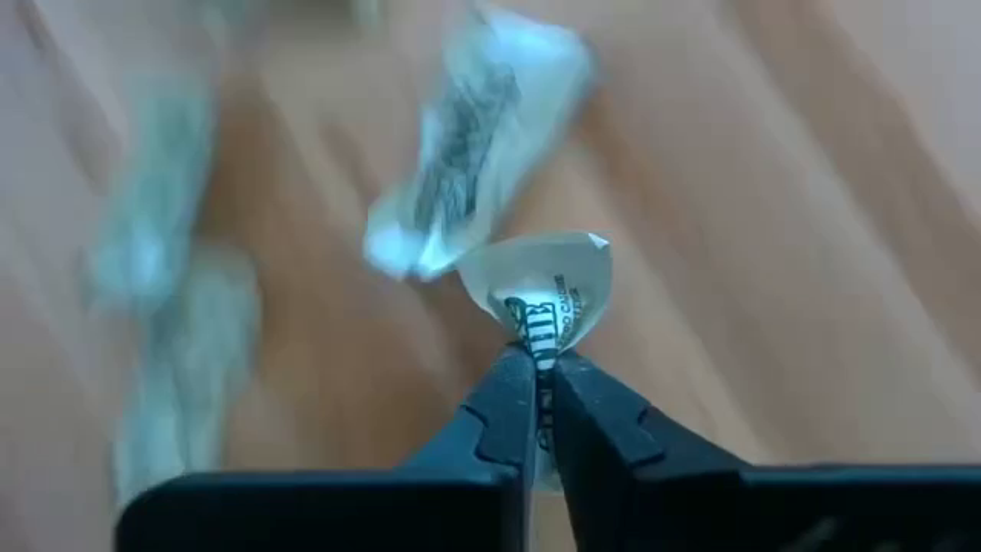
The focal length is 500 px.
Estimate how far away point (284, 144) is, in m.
0.120
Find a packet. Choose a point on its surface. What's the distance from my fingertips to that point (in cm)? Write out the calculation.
Where the fingertips would meet: at (544, 362), depth ≈ 10.9 cm
Packet: at (518, 66), depth ≈ 11.0 cm
Ahead = object depth - fingertip depth = 11.0 - 10.9 = 0.1 cm
Right of the fingertips ≈ -0.6 cm
Down from the fingertips ≈ -6.5 cm
Straight-line distance = sqrt(ahead^2 + right^2 + down^2) = sqrt(0.1^2 + (-0.6)^2 + (-6.5)^2) = 6.5 cm
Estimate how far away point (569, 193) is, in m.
0.113
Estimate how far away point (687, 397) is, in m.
0.110
